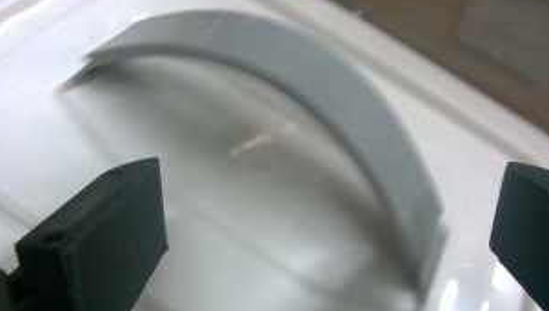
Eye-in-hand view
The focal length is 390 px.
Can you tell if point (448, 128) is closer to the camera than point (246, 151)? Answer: Nope
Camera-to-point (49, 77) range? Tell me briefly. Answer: 5.3 inches, roughly.
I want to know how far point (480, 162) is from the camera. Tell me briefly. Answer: Maybe 6.2 inches.
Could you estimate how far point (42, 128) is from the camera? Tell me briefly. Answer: It's 4.9 inches away.
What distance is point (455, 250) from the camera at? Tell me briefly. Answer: Close to 5.3 inches.
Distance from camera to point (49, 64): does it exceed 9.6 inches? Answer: Nope
